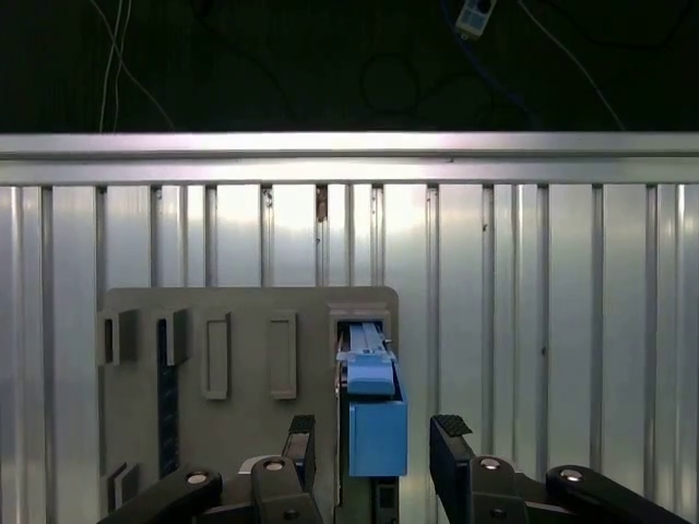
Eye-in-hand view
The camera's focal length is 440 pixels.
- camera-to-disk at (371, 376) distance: 15 centimetres.
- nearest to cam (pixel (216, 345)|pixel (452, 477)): Pixel (452, 477).
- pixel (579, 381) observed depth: 31 centimetres.
